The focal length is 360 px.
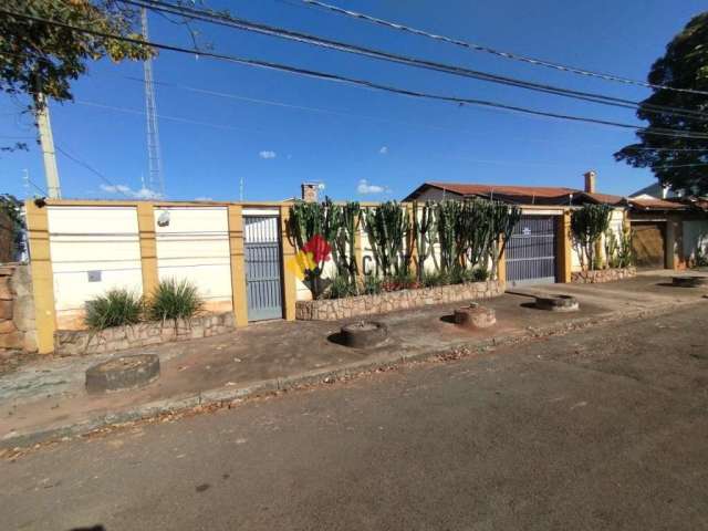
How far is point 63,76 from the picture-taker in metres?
6.55

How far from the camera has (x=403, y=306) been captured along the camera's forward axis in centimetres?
956

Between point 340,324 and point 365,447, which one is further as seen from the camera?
point 340,324

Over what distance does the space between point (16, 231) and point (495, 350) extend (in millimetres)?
10807

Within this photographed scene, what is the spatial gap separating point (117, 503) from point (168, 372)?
117 inches

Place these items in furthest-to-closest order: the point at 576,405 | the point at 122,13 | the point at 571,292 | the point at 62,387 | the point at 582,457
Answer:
the point at 571,292 → the point at 122,13 → the point at 62,387 → the point at 576,405 → the point at 582,457

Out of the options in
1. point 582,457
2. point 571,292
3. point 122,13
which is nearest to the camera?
point 582,457

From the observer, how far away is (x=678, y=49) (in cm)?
1555

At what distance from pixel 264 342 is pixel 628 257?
15015mm

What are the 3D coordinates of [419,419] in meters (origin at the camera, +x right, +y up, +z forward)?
(0.68, -1.60, 3.75)

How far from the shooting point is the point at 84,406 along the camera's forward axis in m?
4.39

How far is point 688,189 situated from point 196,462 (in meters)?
22.5

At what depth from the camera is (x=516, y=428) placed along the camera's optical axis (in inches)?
136

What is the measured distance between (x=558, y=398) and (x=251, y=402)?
3.63 metres

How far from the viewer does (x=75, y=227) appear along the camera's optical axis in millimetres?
7164

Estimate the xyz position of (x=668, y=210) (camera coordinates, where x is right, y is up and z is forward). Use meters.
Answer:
(14.22, 2.47, 16.30)

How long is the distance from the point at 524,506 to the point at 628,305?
868cm

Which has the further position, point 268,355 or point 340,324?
point 340,324

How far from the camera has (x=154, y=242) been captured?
7730 mm

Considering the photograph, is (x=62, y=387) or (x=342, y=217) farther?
(x=342, y=217)

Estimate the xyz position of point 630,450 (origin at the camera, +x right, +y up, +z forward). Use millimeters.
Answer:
(2282, -1532, 2982)

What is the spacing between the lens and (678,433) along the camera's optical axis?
10.6 ft

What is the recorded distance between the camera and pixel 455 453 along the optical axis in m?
3.08
